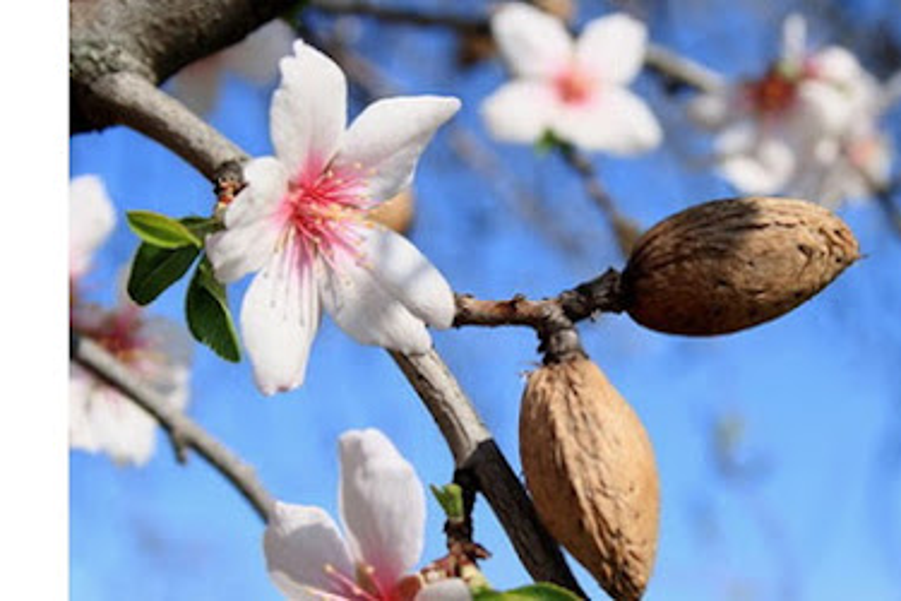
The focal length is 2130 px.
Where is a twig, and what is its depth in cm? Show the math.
Pixel: (171, 421)
Endpoints: (70, 337), (272, 506)
Span in the image = √((272 - 70)² + (506 - 337)²) = 263 px
Physical span ≈ 4.6 cm
Depth = focal length · physical span / span in the image = 2130 · 4.6 / 263 = 37.3 cm
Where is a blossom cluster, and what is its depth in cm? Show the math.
Pixel: (803, 123)
Endpoints: (695, 121), (880, 118)
Span in the image = √((880 - 695)² + (121 - 118)²) = 185 px
Physical span ≈ 5.0 cm
Depth = focal length · physical span / span in the image = 2130 · 5.0 / 185 = 57.6 cm
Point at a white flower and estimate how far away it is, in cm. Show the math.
Pixel: (330, 224)
Endpoints: (296, 385), (335, 63)
Span in the image = √((335 - 296)² + (385 - 63)²) = 324 px
Physical span ≈ 4.3 cm
Depth = focal length · physical span / span in the image = 2130 · 4.3 / 324 = 28.3 cm
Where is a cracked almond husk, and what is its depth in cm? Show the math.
Pixel: (734, 265)
Endpoints: (623, 292), (851, 234)
Span in the image = √((851 - 623)² + (292 - 234)²) = 235 px
Physical span ≈ 3.1 cm
Depth = focal length · physical span / span in the image = 2130 · 3.1 / 235 = 28.1 cm
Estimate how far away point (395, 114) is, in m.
0.281
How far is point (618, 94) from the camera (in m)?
0.518
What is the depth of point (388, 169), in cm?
28.4
